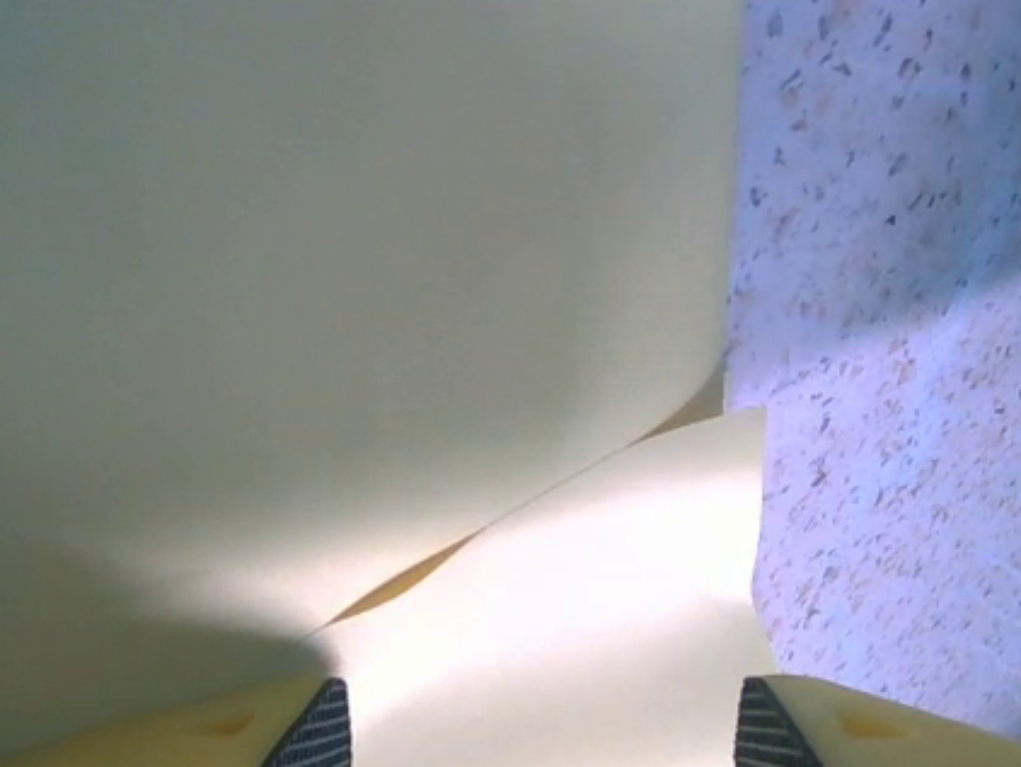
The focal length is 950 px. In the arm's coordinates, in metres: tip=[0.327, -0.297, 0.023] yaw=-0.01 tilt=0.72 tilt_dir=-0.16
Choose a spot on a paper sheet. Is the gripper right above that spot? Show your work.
Paper sheet: at (543, 698)
Going straight down, the gripper lands at: (463, 642)
Gap right in the image ≈ 0.010 m
Gap up in the image ≈ -0.017 m
Image right, in the arm's axes = (cos(yaw), sin(yaw)) = (cos(-0.01), sin(-0.01)) = (1.000, -0.010)
Image up, in the arm's axes = (-sin(yaw), cos(yaw)) = (0.010, 1.000)
Move = gap right · image right + gap up · image up = 0.010 · (1.000, -0.010) + (-0.017) · (0.010, 1.000) = (0.010, -0.017) m
New position = tip + move = (0.327, -0.297) + (0.010, -0.017) = (0.337, -0.314) m
Length of the move = √(0.010² + (-0.017)²) = 0.01972 m
Lined up (within 0.02 m)? 0.01972 < 0.02, so yes
